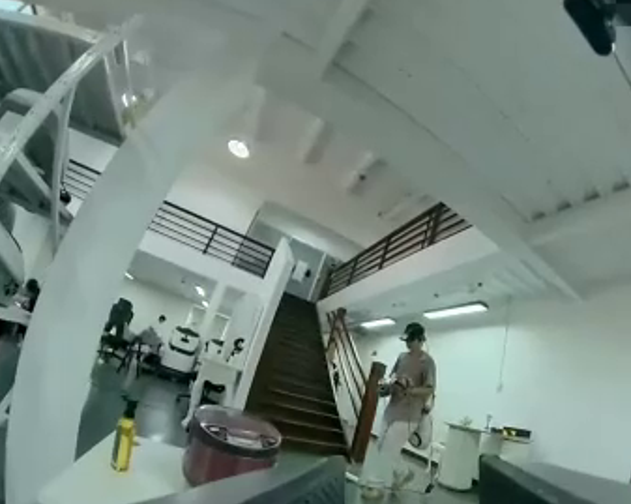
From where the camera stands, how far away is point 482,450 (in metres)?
2.299

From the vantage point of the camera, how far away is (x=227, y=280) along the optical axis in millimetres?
7003

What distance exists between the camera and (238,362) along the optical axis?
3.236 meters

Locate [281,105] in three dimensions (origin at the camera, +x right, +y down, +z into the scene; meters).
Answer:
(-0.918, -3.461, 6.923)

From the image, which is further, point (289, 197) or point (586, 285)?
point (289, 197)

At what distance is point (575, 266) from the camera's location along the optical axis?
81.93 inches

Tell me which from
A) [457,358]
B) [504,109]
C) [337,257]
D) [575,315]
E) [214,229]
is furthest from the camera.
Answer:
[337,257]

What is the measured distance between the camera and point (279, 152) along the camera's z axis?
8401 millimetres

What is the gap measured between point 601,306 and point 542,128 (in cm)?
211.9

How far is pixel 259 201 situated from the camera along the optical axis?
810.1 centimetres

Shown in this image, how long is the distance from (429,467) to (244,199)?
7464mm

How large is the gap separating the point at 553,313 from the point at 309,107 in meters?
3.230

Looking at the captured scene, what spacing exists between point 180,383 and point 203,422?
558.2cm

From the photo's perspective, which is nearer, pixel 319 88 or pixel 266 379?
pixel 319 88

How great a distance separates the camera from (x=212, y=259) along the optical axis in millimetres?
7065

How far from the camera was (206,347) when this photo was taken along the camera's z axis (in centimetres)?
591.8

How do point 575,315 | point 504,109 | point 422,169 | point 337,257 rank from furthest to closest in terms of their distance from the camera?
point 337,257 → point 575,315 → point 422,169 → point 504,109

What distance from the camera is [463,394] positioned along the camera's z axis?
3116 millimetres

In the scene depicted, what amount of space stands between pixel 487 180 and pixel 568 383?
224.5cm

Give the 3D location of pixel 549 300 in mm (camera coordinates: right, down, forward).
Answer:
(2763, 464, 2581)

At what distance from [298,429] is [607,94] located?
415.6 centimetres

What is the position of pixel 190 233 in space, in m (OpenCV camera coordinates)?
(-3.086, -0.524, 7.304)

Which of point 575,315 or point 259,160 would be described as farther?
point 259,160
